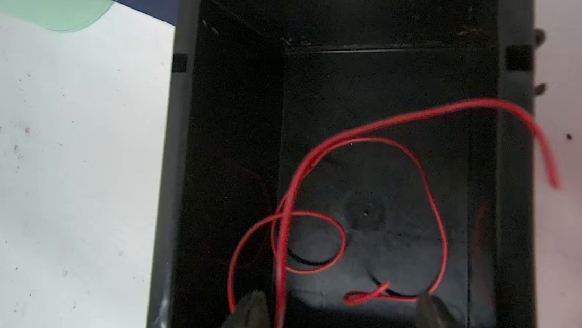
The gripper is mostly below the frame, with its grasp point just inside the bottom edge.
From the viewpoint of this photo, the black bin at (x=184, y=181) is 12.5 cm away.
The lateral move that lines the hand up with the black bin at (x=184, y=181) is 5.3 cm left.
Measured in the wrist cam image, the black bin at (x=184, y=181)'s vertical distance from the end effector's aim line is 1.2 cm up.
